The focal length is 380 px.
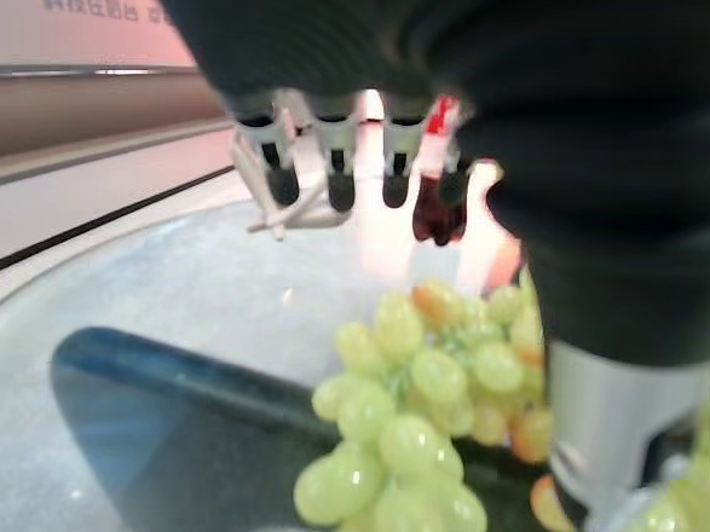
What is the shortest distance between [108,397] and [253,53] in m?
0.234

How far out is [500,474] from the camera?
16.8cm

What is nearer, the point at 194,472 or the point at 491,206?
the point at 491,206

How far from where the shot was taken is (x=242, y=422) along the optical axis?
0.694 feet

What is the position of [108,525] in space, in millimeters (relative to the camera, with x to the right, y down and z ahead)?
(-113, 119, 170)

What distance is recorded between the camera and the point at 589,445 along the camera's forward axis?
6.3cm

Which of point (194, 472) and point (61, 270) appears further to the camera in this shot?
point (61, 270)

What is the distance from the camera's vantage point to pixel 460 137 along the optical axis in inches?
2.60

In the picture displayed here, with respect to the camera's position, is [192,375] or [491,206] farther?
[192,375]

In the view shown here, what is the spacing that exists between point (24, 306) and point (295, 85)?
33.4cm

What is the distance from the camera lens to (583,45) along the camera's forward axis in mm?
42

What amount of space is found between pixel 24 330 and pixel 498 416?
328 millimetres

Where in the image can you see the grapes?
(421, 438)

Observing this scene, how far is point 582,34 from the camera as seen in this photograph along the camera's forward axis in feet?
0.136

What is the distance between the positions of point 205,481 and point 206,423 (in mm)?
35

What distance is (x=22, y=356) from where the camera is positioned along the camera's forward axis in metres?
0.260

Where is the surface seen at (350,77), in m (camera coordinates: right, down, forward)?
(-0.001, -0.041, 0.087)

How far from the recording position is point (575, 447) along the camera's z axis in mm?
66
